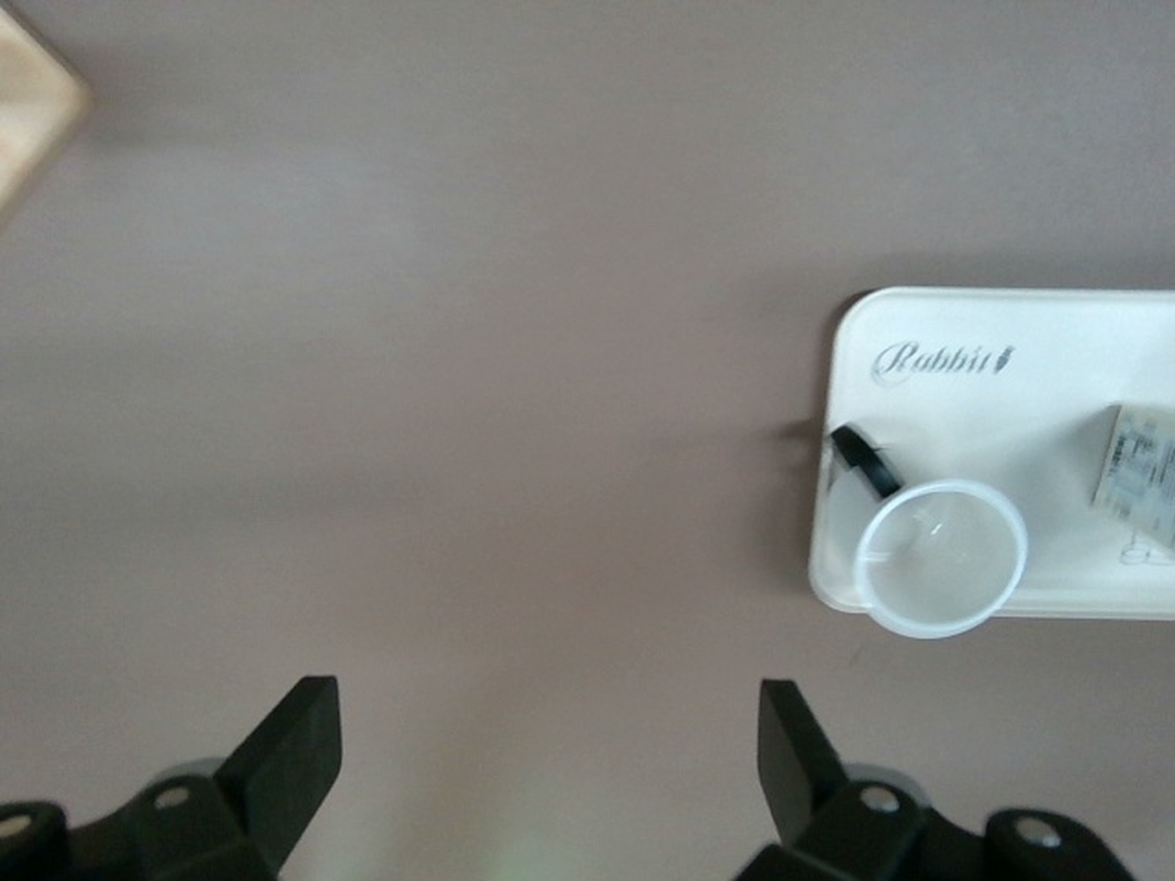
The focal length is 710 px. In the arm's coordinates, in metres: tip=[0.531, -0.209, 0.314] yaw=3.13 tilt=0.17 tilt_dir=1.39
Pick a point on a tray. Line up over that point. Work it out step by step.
Tray: pixel (1027, 351)
Where the gripper would land: (591, 418)
Gap right in the picture ≈ 0.279 m
Gap up in the picture ≈ 0.042 m
Picture right, in the arm's axes = (cos(yaw), sin(yaw)) = (cos(3.13), sin(3.13)) = (-1.000, 0.012)
Picture up, in the arm's axes = (-sin(yaw), cos(yaw)) = (-0.012, -1.000)
Move = gap right × picture right + gap up × picture up = 0.279 × (-1.000, 0.012) + 0.042 × (-0.012, -1.000) = (-0.280, -0.039) m
Target = tip + move = (0.531, -0.209) + (-0.280, -0.039) = (0.251, -0.248) m
Length of the move = √((-0.280)² + (-0.039)²) = 0.283 m
Already lined up (within 0.02 m)? 0.283 ≥ 0.02, so no
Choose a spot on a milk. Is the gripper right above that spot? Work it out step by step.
Milk: pixel (1148, 461)
Where the gripper would land: (591, 418)
Gap right in the picture ≈ 0.339 m
Gap up in the picture ≈ -0.021 m
Picture right, in the arm's axes = (cos(yaw), sin(yaw)) = (cos(3.13), sin(3.13)) = (-1.000, 0.012)
Picture up, in the arm's axes = (-sin(yaw), cos(yaw)) = (-0.012, -1.000)
Move = gap right × picture right + gap up × picture up = 0.339 × (-1.000, 0.012) + (-0.021) × (-0.012, -1.000) = (-0.339, 0.025) m
Target = tip + move = (0.531, -0.209) + (-0.339, 0.025) = (0.192, -0.184) m
Length of the move = √((-0.339)² + 0.025²) = 0.340 m
Lined up (within 0.02 m)? 0.340 ≥ 0.02, so no
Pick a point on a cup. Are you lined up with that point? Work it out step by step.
Cup: pixel (939, 557)
Where the gripper would land: (591, 418)
Gap right in the picture ≈ 0.232 m
Gap up in the picture ≈ -0.093 m
Picture right, in the arm's axes = (cos(yaw), sin(yaw)) = (cos(3.13), sin(3.13)) = (-1.000, 0.012)
Picture up, in the arm's axes = (-sin(yaw), cos(yaw)) = (-0.012, -1.000)
Move = gap right × picture right + gap up × picture up = 0.232 × (-1.000, 0.012) + (-0.093) × (-0.012, -1.000) = (-0.231, 0.096) m
Target = tip + move = (0.531, -0.209) + (-0.231, 0.096) = (0.300, -0.113) m
Length of the move = √((-0.231)² + 0.096²) = 0.250 m
Lined up (within 0.02 m)? 0.250 ≥ 0.02, so no
